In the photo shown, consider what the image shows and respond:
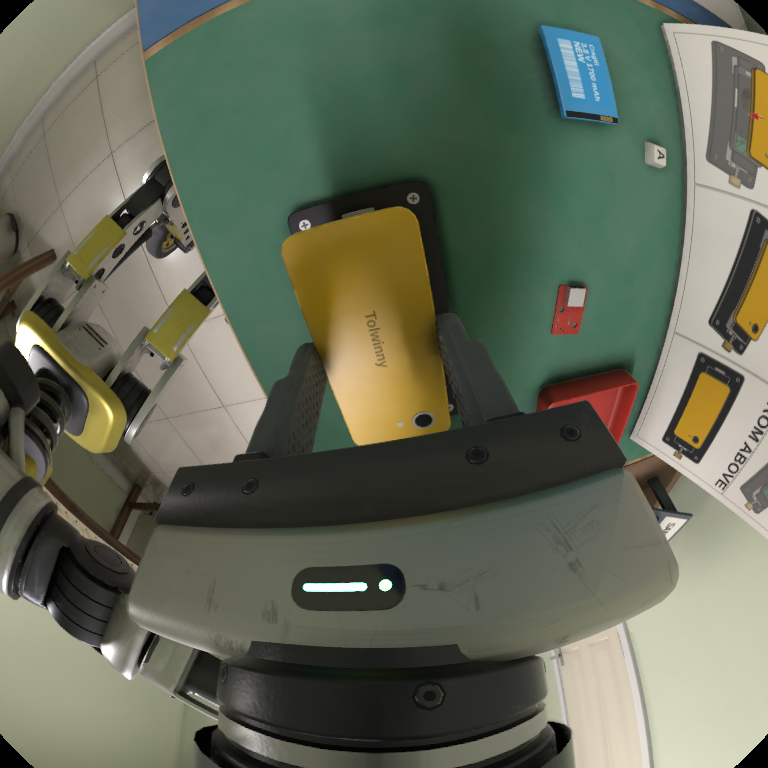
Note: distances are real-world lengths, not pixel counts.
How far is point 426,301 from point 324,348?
0.170ft

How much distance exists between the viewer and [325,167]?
0.488ft

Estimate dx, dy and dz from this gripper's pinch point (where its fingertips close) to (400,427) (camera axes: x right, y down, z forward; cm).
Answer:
(1.2, 4.3, 2.4)

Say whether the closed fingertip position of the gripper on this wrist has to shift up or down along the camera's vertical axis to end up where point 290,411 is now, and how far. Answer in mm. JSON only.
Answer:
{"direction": "down", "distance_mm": 29}

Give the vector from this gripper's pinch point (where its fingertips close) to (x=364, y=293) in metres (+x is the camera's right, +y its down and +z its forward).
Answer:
(-0.006, -0.020, -0.022)

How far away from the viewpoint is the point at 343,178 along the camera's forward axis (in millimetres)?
153

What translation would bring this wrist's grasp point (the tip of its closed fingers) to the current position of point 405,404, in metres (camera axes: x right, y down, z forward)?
(0.014, 0.030, 0.014)

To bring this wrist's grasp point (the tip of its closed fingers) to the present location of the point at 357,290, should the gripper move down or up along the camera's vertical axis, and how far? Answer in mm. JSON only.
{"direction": "up", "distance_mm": 21}

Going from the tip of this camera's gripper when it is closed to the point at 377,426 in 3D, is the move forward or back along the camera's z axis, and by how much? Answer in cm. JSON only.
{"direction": "forward", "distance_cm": 2.3}

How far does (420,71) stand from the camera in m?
0.112

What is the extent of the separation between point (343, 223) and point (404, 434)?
0.118 m

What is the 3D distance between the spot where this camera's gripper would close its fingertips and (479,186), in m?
0.115

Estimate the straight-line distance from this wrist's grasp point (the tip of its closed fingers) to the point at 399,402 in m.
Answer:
0.033

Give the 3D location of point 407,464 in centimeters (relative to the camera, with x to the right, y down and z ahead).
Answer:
(0.5, 1.6, 6.1)

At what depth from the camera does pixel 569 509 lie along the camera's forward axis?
0.043m

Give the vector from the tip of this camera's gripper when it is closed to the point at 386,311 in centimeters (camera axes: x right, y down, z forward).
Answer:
(0.4, -1.3, -1.7)

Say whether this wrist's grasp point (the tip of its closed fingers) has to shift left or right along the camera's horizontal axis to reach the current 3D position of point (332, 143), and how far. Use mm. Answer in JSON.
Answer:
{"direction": "left", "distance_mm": 27}

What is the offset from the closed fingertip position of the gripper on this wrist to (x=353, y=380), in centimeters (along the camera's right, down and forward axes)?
(-1.3, 1.7, 0.4)

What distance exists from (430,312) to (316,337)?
0.053 m

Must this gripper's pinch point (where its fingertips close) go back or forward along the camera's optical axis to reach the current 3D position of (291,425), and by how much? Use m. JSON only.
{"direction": "back", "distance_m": 0.048}
